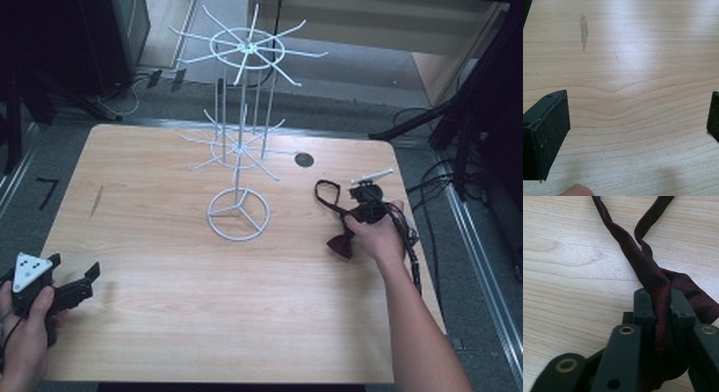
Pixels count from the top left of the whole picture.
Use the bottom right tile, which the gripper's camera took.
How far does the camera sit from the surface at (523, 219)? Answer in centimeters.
Its depth is about 14.0 cm.
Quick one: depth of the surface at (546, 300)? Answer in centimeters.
Roughly 13.1 cm.
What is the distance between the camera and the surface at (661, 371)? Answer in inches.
The depth is 3.2 in.
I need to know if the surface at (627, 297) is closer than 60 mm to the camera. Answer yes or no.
No
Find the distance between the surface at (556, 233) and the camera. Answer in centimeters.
The depth is 13.4 cm.
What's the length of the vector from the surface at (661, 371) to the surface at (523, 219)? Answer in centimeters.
approx 14.1 cm
